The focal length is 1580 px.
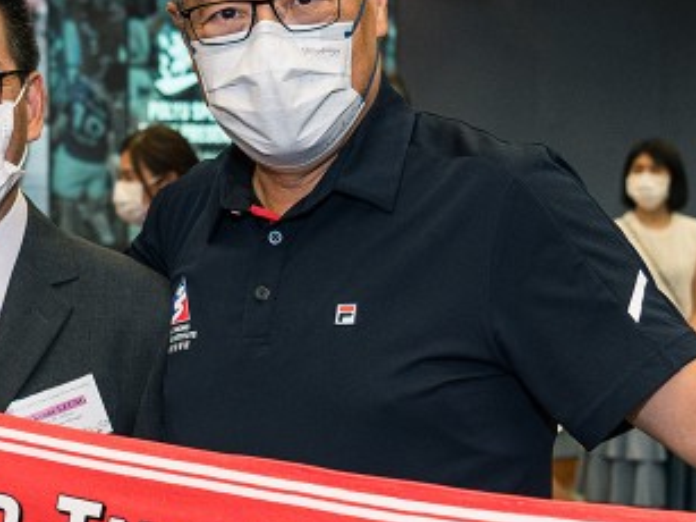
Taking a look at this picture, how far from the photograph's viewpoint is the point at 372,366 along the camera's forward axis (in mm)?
1754

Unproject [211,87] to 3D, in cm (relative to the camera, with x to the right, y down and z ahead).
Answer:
(-17, -22, 196)

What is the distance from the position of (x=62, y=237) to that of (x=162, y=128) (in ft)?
9.99

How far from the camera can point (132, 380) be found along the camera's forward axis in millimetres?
1940

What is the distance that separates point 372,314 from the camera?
5.84ft

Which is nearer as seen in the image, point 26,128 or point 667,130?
point 26,128

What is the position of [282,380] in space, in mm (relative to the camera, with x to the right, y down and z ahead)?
(-75, 135, 1787)

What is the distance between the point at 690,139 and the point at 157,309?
9042 millimetres

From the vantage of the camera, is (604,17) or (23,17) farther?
(604,17)

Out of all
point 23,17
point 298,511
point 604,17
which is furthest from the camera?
point 604,17

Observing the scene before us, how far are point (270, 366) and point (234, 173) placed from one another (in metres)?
0.32

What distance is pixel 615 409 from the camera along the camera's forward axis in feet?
5.67

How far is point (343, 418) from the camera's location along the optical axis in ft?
5.78

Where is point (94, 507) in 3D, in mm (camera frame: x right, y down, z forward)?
(-293, 284, 1799)

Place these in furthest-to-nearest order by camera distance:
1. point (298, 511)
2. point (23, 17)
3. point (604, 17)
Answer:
point (604, 17) → point (23, 17) → point (298, 511)

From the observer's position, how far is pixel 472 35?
31.4ft

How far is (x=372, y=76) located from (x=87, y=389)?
530 millimetres

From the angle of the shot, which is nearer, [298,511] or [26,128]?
[298,511]

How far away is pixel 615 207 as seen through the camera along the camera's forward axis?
10.4 metres

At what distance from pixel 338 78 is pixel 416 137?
12cm

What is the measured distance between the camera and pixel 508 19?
9762 millimetres

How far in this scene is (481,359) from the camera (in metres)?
1.77

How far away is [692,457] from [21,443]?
2.47 feet
